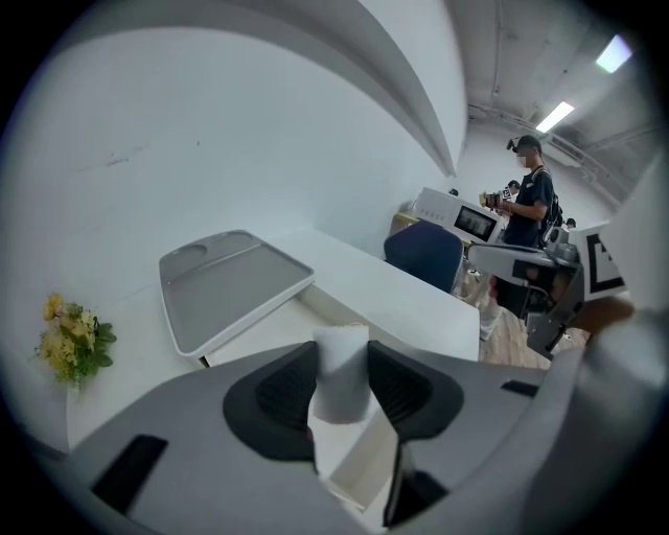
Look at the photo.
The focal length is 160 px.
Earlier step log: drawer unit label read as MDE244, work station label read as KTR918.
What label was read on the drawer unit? The drawer unit's label was read as MDE244.
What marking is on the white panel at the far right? It has a bold black square-shaped marking, like part of a printed tag.
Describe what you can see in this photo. A gripper with black fingers holds a white, roughly cylindrical object above an open white drawer. A grey tray and some yellow flowers are on the white surface to the left. In the background on the right, a person in a cap and dark shirt stands near a white microwave and a dark blue chair.
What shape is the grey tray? It is rectangular with rounded corners.
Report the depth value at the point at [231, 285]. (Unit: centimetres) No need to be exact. Looks like 19 cm.
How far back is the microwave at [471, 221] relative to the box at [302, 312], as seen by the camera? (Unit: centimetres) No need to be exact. Estimated 62 cm.
